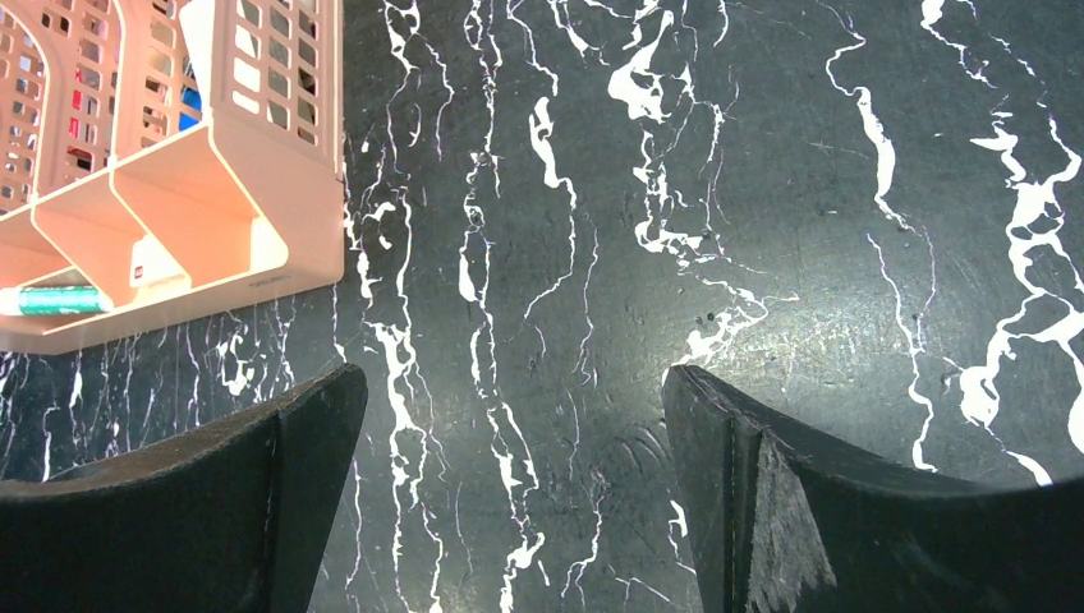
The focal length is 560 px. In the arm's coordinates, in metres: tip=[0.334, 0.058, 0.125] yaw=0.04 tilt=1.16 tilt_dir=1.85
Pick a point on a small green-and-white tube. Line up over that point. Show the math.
Small green-and-white tube: pixel (24, 300)
Spot straight below the gripper: (636, 399)
Offset right in the image ≈ -0.393 m
Offset up in the image ≈ 0.074 m
Image right, in the arm's axes = (cos(yaw), sin(yaw)) = (cos(0.04), sin(0.04)) = (0.999, 0.040)
Image up, in the arm's axes = (-sin(yaw), cos(yaw)) = (-0.040, 0.999)
Move = offset right · image right + offset up · image up = -0.393 · (0.999, 0.040) + 0.074 · (-0.040, 0.999) = (-0.396, 0.058) m
Target = tip + move = (0.334, 0.058) + (-0.396, 0.058) = (-0.062, 0.116) m
Distance to move = √((-0.396)² + 0.058²) = 0.400 m
Lined up before moving (within 0.02 m)? 0.400 ≥ 0.02, so no
